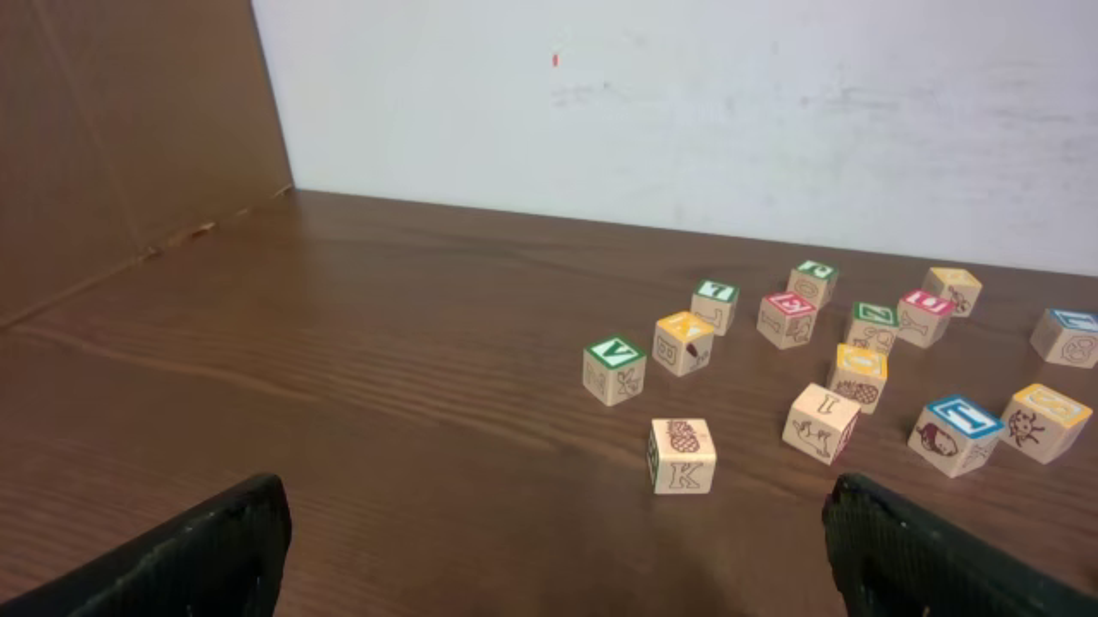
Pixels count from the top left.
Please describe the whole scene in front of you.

I see a brown wooden surface with more than ten lettered toy blocks spread over its middle and right side, some with green, yellow, blue or red-pink faces and others showing plain wood. The left part of the surface is empty, and a whitish wall or panel stands behind it, with a brown panel at the left. My two dark gripper fingers reach in from the bottom corners.

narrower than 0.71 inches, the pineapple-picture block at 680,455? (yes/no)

no

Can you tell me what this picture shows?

It shows a number of wooden alphabet blocks scattered on a dark brown wooden surface, with the dark tips of my gripper at the bottom edge.

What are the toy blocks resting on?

The toy blocks are resting on a dark brown wooden surface.

